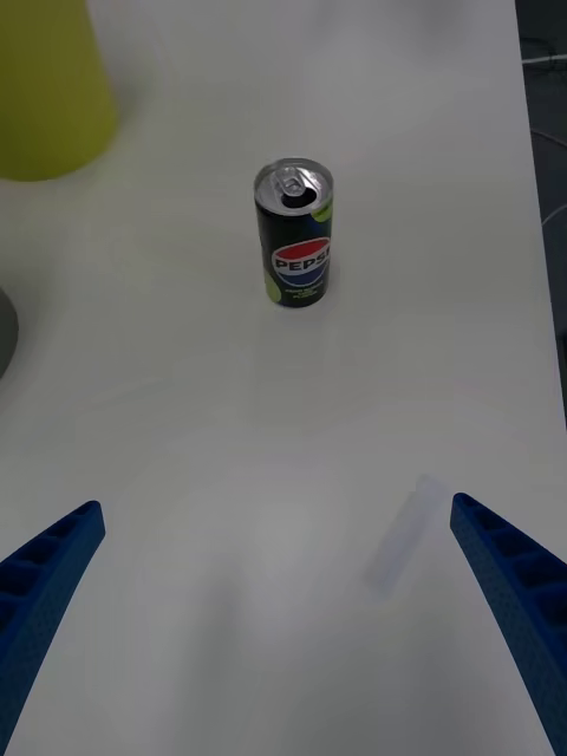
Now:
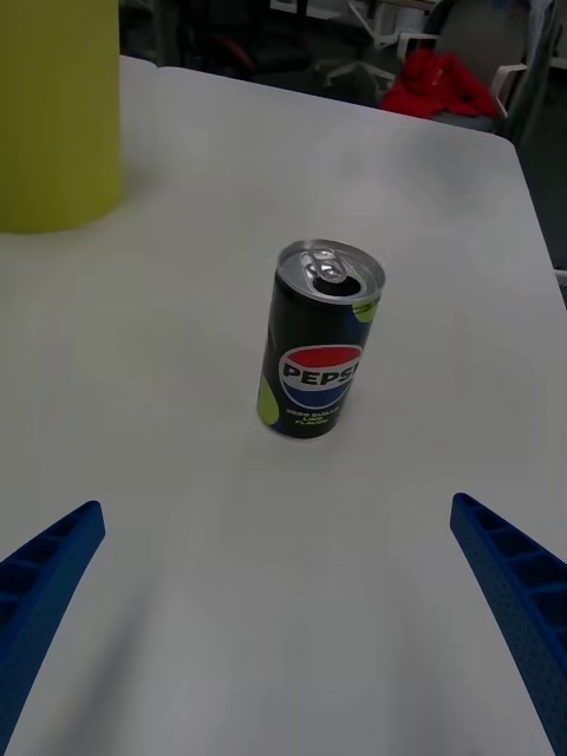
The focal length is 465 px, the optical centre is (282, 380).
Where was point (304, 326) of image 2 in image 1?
[281, 233]
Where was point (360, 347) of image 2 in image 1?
[327, 237]
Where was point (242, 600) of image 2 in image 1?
[275, 418]
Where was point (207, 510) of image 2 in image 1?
[243, 368]
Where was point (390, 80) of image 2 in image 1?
out of view
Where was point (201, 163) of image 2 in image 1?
[177, 55]
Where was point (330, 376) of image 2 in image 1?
[309, 262]
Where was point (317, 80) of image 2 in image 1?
out of view
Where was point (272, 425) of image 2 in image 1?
[277, 302]
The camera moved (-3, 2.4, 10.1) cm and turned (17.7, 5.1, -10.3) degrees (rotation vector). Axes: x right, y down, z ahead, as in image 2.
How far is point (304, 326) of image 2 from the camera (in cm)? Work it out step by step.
In image 1: (281, 233)
Lens distortion: small
Corrected for the turn = (281, 233) rotated by (-17.7, -5.1, 10.3) degrees = (253, 379)
Parallax in y = 379 - 326 = 53 px
Pixels from centre = 379 - 380 = -1 px
Depth = (focal length · move down - pixels from centre · move ahead) / parallax = (465 · 2.4 - (-1) · 10.1) / 53 = (1116 - (-10.1)) / 53 = 1126.1 / 53 = 21.2 cm
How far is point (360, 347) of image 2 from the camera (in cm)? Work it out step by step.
In image 1: (327, 237)
Lens distortion: small
Corrected for the turn = (327, 237) rotated by (-17.7, -5.1, 10.3) degrees = (295, 391)
Parallax in x = 295 - 360 = -65 px
Pixels from centre = 295 - 282 = 13 px
Depth = (focal length · move right - pixels from centre · move ahead) / parallax = (465 · (-3) - 13 · 10.1) / (-65) = (-1395 - 131.3) / (-65) = -1526.3 / (-65) = 23.5 cm
